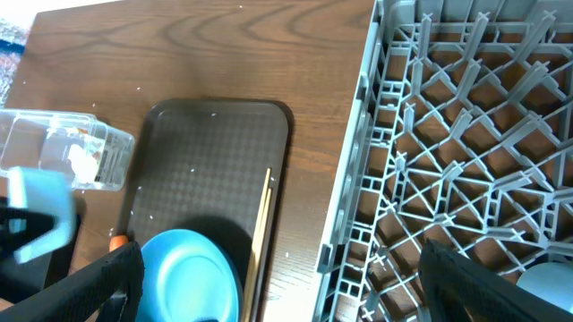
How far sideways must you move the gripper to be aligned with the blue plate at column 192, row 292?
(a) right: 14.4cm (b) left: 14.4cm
(b)
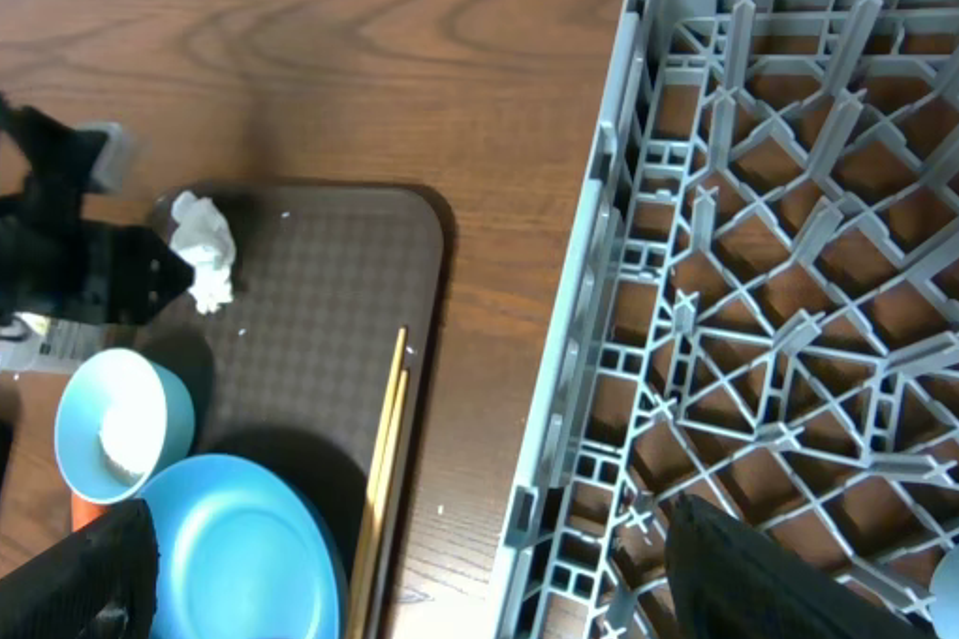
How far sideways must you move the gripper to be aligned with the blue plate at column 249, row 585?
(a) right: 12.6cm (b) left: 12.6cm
(b)
